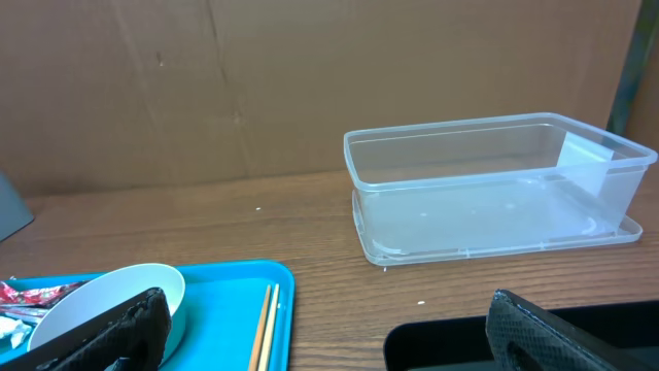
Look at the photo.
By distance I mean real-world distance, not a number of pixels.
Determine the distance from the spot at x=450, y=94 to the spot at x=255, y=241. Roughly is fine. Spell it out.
forty-one centimetres
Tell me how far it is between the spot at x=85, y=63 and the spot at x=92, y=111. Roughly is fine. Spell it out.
eight centimetres
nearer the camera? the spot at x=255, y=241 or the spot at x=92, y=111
the spot at x=255, y=241
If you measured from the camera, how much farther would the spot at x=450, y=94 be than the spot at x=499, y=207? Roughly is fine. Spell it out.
twenty-two centimetres
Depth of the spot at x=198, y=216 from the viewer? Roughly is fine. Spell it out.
fifty-three centimetres
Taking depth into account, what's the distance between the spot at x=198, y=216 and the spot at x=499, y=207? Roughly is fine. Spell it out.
forty-three centimetres
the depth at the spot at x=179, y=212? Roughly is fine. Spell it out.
fifty-five centimetres
